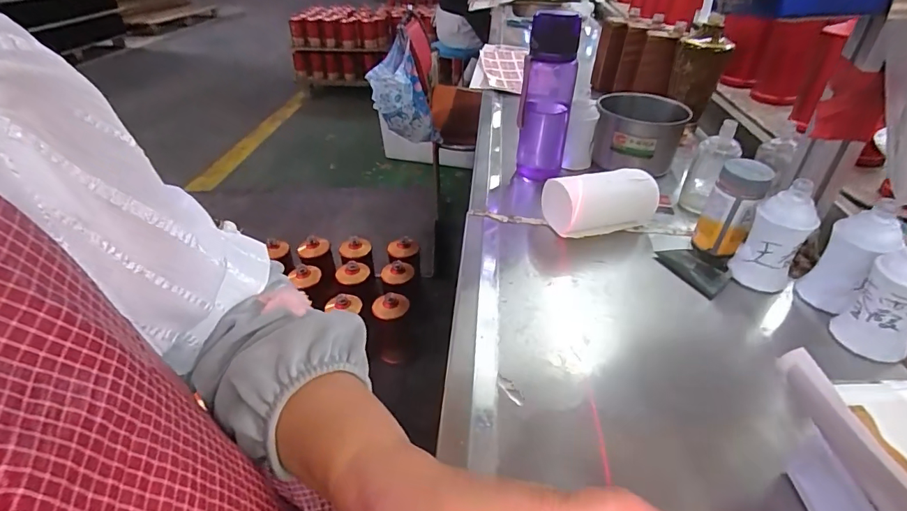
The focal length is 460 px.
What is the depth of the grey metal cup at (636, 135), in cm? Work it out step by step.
Endpoints: (597, 119), (691, 118)
Physical size ~ 15.0 cm
Size in pixels = sqrt((691 - 597)**2 + (119 - 118)**2) = 94 px
Depth = focal length * physical size / size in pixels = 460 * 15.0 / 94 = 73.4 cm
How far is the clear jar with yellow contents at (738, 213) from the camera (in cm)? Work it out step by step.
Endpoints: (755, 160), (709, 252)
Physical size ~ 12.1 cm
Size in pixels = sqrt((755 - 709)**2 + (252 - 160)**2) = 103 px
Depth = focal length * physical size / size in pixels = 460 * 12.1 / 103 = 54.0 cm
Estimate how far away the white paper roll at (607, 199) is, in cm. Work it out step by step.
Endpoints: (541, 211), (659, 195)
Physical size ~ 15.2 cm
Size in pixels = sqrt((659 - 541)**2 + (211 - 195)**2) = 119 px
Depth = focal length * physical size / size in pixels = 460 * 15.2 / 119 = 58.8 cm
